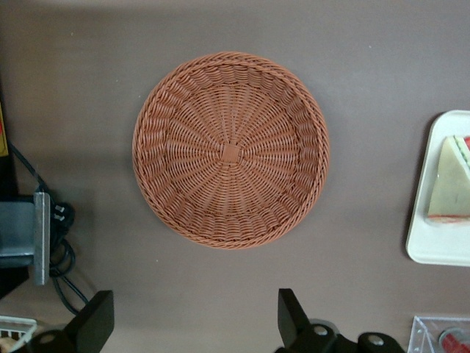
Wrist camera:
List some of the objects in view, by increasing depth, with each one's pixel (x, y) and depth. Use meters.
cake slice: [449, 202]; 0.448 m
brown wicker basket: [230, 150]; 0.463 m
white rectangular plate: [427, 242]; 0.506 m
white plastic basket: [21, 329]; 0.528 m
clear plastic container: [426, 332]; 0.541 m

